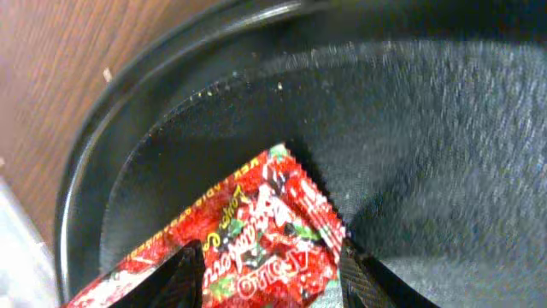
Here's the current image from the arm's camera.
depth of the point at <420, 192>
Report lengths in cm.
roughly 8.6 centimetres
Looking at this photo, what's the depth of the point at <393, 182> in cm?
roughly 8.8 centimetres
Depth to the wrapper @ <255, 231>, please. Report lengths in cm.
roughly 9.9 centimetres
